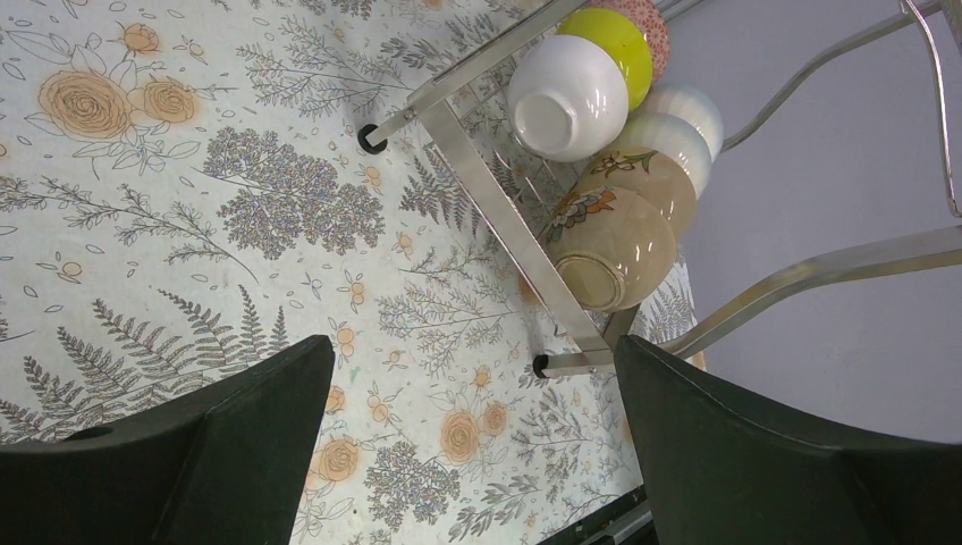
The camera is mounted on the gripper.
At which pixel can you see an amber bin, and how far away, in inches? amber bin not found
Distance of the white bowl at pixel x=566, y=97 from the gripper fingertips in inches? 11.9
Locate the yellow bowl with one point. x=623, y=40
